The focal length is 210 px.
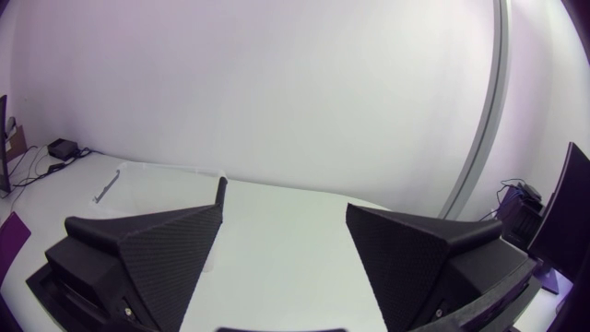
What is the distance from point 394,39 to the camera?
530 mm

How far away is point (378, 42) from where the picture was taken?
1.774 feet

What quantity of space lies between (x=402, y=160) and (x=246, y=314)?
71.9 centimetres

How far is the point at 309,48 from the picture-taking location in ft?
1.836

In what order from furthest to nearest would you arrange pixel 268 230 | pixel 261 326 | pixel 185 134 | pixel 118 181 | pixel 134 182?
1. pixel 185 134
2. pixel 268 230
3. pixel 134 182
4. pixel 118 181
5. pixel 261 326

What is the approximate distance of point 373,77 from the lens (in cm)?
59.2

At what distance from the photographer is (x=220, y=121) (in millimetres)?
663

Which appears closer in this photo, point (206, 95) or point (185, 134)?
point (206, 95)

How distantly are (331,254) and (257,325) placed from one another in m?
0.268

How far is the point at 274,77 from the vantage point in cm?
60.1

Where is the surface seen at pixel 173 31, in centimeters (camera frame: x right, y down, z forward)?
(-36.6, -40.2, 52.2)

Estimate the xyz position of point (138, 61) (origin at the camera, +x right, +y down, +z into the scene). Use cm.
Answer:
(-52.8, -33.6, 55.6)

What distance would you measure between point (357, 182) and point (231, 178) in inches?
18.55

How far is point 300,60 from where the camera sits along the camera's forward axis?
57.7 centimetres

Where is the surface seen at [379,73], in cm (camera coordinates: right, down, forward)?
(29.5, -26.1, 58.5)

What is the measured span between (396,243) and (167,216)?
0.082 m

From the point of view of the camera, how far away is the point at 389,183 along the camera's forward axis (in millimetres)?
766

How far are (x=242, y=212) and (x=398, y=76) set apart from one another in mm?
658

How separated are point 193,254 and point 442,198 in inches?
43.53

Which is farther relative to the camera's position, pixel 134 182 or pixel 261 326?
pixel 134 182

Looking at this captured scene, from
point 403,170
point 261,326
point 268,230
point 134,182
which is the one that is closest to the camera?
point 261,326

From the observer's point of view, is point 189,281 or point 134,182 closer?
point 189,281

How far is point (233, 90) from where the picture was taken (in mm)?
618
